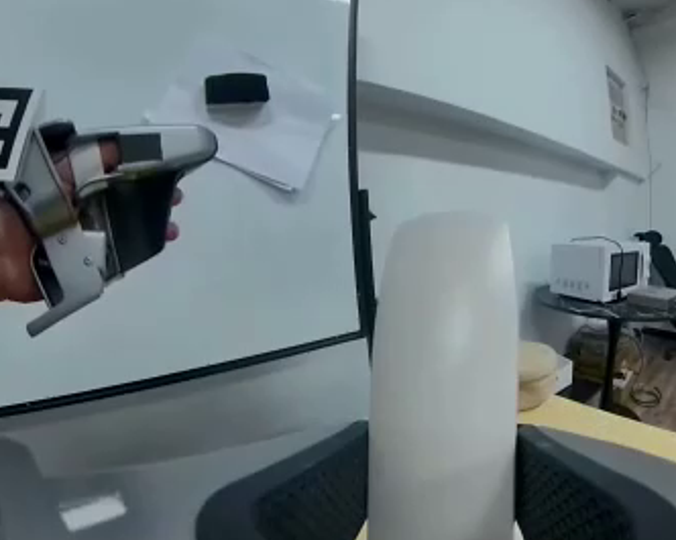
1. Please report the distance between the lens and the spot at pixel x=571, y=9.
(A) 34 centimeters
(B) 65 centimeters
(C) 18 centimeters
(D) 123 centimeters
D
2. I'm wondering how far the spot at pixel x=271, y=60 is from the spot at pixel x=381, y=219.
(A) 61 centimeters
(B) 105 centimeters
A
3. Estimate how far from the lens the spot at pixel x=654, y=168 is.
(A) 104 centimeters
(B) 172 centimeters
B
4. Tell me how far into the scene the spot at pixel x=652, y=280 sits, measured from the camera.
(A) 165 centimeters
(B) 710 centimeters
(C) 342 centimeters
A
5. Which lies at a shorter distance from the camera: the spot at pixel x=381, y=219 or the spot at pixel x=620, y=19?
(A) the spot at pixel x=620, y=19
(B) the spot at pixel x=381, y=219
B
